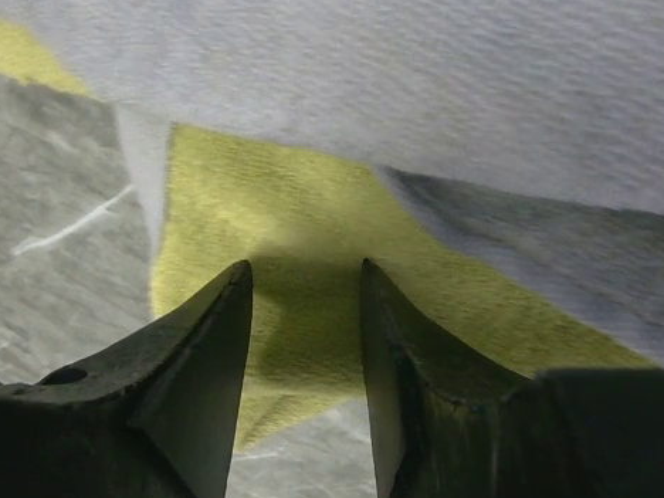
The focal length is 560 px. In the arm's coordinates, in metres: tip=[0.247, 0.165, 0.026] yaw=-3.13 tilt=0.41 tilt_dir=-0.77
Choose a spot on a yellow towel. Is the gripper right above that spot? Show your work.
Yellow towel: pixel (301, 212)
Spot straight below the gripper: (303, 277)
Offset right in the image ~ 0.000 m
Offset up in the image ~ 0.021 m
Image right, in the arm's axes = (cos(yaw), sin(yaw)) = (cos(-3.13), sin(-3.13)) = (-1.000, -0.012)
Image up, in the arm's axes = (-sin(yaw), cos(yaw)) = (0.012, -1.000)
Move = offset right * image right + offset up * image up = 0.000 * (-1.000, -0.012) + 0.021 * (0.012, -1.000) = (0.000, -0.021) m
Goal = tip + move = (0.247, 0.165) + (0.000, -0.021) = (0.247, 0.144) m
Distance to move = sqrt(0.000**2 + (-0.021)**2) = 0.021 m
Lined up (within 0.02 m)? 0.021 >= 0.02, so no
